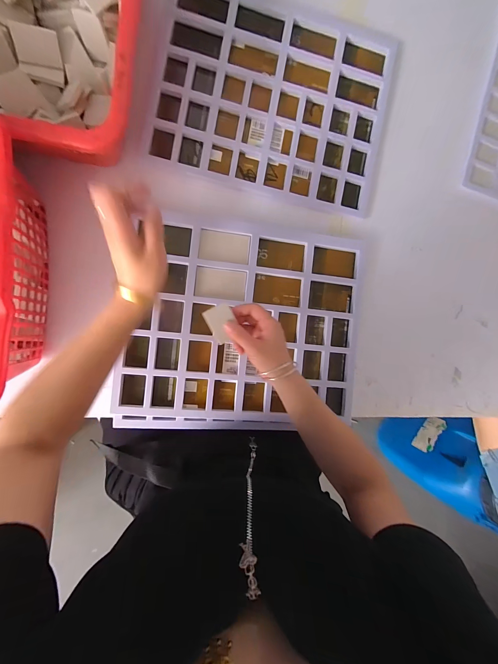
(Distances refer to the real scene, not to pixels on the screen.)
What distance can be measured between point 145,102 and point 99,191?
0.316 meters

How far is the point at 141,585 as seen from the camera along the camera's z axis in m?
0.333

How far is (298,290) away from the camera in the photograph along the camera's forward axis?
1.680 feet

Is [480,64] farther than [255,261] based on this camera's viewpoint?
Yes

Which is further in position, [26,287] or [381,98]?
[381,98]

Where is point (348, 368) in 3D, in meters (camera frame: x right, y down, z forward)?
(0.188, 0.068, 0.514)

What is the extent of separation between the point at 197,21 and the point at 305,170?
31.0 centimetres

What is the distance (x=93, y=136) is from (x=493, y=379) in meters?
0.837

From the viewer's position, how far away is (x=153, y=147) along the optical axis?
18.62 inches

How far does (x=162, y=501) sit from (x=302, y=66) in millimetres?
790

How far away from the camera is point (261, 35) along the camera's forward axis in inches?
19.56

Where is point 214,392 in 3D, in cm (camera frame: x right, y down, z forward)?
(-6.1, 10.6, 48.2)

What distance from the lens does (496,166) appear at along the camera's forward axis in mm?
569

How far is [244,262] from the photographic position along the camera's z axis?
0.487 meters

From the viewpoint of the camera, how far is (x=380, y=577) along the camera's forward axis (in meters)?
0.324

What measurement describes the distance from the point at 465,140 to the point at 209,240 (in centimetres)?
56.7

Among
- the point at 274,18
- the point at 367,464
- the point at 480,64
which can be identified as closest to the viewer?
the point at 367,464

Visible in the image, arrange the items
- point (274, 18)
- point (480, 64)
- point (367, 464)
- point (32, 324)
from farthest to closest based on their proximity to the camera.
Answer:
point (480, 64) > point (274, 18) > point (32, 324) > point (367, 464)

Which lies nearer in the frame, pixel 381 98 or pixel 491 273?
pixel 381 98

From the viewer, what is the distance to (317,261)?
517 mm

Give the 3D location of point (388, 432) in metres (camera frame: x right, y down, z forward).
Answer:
(0.610, 0.439, 1.189)

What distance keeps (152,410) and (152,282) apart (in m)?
0.253

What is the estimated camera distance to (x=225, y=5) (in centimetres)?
47.2
